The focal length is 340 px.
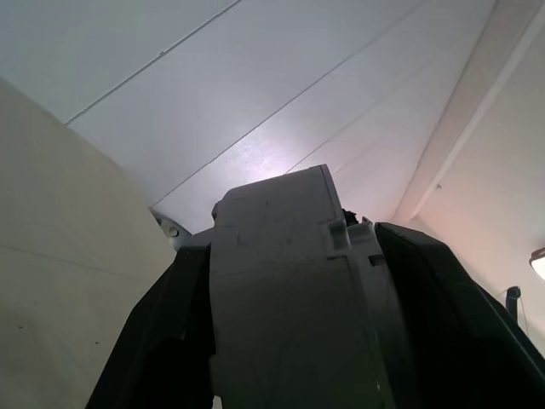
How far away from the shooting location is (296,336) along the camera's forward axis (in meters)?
0.064

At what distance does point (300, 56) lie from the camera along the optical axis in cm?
85.9

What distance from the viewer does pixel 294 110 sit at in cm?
99.8

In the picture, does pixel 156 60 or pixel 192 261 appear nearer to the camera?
pixel 192 261

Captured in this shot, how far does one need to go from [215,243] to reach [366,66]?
3.501 ft

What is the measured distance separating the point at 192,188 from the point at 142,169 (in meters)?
0.205

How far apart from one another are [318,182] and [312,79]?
933mm

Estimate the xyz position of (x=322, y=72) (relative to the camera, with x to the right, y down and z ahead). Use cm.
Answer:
(14.8, -38.7, 93.9)

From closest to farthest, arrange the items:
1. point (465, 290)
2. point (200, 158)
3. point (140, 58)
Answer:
point (465, 290) < point (140, 58) < point (200, 158)

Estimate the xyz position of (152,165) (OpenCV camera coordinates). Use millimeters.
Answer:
(-302, -108, 850)

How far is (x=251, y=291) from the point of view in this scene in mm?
70

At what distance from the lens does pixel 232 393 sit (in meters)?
0.063

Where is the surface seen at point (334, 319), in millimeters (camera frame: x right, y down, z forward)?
(12, 21, 64)

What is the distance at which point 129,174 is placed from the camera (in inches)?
32.45

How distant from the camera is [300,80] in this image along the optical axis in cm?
92.2

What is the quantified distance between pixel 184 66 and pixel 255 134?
33.2 cm

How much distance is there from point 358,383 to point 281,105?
96.2 cm

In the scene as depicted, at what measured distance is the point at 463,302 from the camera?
0.062 m

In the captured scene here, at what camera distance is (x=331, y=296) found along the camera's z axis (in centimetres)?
6.6

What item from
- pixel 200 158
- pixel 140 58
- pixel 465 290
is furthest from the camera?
pixel 200 158

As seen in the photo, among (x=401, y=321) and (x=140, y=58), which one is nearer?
(x=401, y=321)

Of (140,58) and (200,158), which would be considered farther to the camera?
(200,158)
